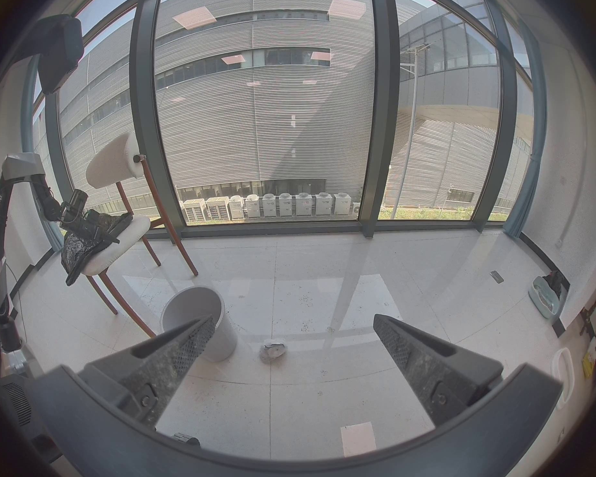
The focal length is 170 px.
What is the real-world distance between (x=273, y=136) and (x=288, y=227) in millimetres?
606

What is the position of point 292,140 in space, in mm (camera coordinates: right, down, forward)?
(-29, -601, 936)

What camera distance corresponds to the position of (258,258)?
0.975 metres

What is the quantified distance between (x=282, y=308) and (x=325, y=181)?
2.752ft

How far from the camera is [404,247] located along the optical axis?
1066 mm

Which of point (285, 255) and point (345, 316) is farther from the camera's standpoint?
point (285, 255)

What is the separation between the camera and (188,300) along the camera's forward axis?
0.532 metres

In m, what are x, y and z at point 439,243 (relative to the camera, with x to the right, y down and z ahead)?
(1.143, 0.045, 1.097)

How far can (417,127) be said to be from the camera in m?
0.897

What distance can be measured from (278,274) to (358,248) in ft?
1.816

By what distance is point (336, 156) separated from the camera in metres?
1.006

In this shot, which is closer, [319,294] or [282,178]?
[319,294]

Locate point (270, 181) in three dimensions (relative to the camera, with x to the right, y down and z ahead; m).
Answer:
(-0.183, -0.381, 1.064)

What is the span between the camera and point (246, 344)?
588 mm

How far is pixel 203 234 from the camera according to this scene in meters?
1.136

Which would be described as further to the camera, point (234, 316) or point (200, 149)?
point (200, 149)

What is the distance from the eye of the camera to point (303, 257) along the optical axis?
995 mm

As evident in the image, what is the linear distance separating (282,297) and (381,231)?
36.32 inches

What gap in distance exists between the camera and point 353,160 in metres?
1.025

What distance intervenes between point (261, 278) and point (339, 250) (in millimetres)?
515

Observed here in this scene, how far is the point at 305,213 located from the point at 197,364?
107.6cm
